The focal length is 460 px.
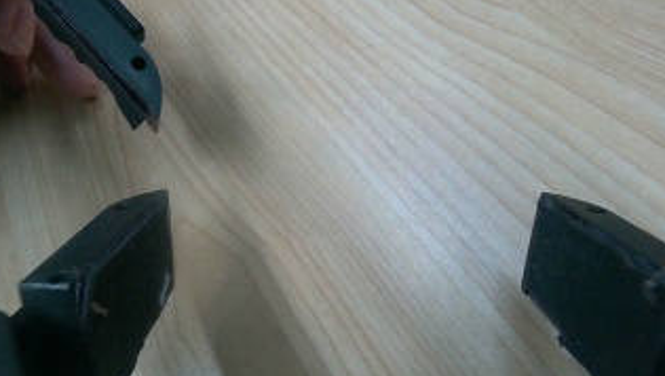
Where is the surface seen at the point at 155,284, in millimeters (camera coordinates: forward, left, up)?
(81, 33, -18)

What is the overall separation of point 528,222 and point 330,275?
51mm

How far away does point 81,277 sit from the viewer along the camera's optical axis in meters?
0.059

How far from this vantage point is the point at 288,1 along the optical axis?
177 millimetres

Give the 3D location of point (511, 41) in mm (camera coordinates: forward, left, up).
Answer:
(151, -57, 47)

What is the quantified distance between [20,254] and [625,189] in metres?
0.166

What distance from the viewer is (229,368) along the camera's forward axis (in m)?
0.104

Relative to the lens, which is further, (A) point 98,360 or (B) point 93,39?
(B) point 93,39

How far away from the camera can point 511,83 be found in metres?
0.142

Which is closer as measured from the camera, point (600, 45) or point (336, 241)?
point (336, 241)

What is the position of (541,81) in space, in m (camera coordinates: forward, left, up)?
(0.141, -0.062, 0.032)

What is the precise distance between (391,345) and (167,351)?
5.4 centimetres

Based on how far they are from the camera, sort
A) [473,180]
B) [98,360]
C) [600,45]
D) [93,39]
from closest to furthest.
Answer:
[98,360], [93,39], [473,180], [600,45]

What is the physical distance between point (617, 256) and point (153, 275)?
7.6 centimetres

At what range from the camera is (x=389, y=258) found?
0.115 m

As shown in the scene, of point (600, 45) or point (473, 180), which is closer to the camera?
point (473, 180)

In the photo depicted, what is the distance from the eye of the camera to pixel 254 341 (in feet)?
0.352

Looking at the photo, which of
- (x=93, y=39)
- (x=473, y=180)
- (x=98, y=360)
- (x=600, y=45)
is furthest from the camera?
(x=600, y=45)

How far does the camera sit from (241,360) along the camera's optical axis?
0.345 feet

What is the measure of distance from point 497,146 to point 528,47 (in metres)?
0.041

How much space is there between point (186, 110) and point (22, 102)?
0.068 meters

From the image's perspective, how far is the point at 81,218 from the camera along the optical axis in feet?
0.432

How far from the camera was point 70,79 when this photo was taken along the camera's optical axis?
0.506ft
